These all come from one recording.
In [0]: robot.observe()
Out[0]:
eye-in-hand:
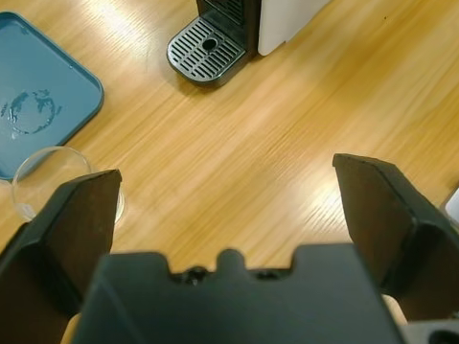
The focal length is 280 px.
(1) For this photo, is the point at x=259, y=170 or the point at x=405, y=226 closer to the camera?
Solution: The point at x=405, y=226.
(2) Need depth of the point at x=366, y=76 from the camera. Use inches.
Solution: 14.6 inches.
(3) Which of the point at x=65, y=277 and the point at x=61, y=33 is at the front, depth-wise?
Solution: The point at x=65, y=277.
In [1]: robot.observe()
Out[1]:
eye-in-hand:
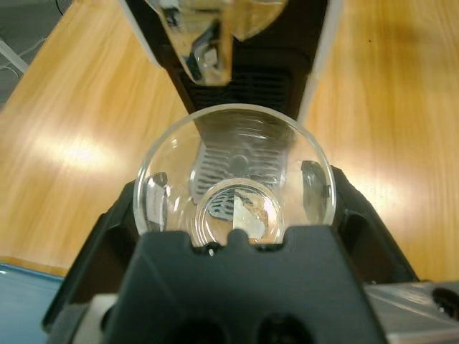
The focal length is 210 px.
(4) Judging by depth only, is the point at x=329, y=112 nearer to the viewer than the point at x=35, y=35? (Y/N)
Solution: Y.
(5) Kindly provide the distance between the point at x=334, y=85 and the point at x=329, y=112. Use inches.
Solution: 1.5 inches.
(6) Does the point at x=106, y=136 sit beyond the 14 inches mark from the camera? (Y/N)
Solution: N.
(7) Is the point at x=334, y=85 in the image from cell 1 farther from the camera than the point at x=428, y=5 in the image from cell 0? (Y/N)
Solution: N.
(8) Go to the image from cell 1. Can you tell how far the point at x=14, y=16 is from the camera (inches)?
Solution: 60.1 inches.
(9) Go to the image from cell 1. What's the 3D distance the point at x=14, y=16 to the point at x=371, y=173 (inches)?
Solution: 103.4 inches.
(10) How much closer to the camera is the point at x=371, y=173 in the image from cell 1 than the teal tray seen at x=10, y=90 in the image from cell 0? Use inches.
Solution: 6.7 inches.
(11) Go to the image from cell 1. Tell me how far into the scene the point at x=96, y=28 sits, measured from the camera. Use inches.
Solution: 13.1 inches.
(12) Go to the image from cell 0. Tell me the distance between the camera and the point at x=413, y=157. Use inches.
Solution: 13.1 inches.
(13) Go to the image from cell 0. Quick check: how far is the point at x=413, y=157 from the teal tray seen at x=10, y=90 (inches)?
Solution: 20.2 inches.
